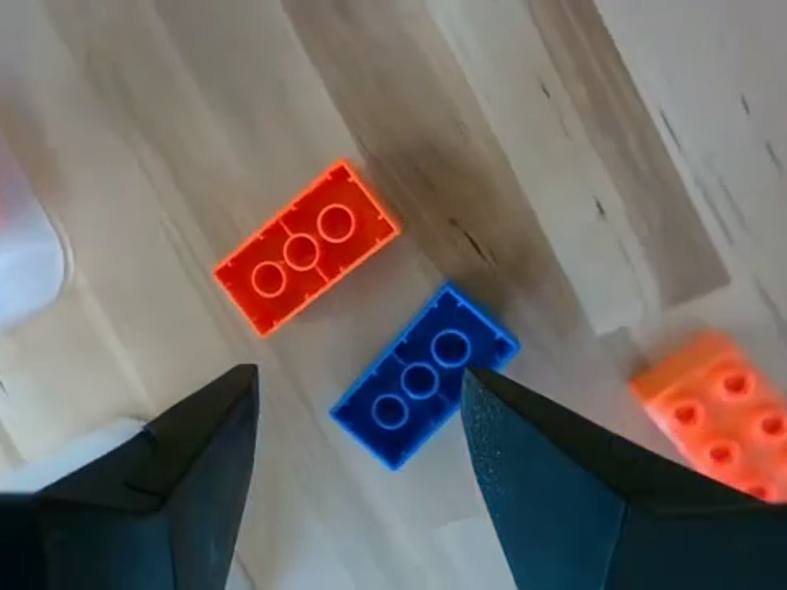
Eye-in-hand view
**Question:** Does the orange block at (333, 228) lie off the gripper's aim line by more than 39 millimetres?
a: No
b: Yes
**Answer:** a

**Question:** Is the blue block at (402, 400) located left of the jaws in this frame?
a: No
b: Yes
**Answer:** a

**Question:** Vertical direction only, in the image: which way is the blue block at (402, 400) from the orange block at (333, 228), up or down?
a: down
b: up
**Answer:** a

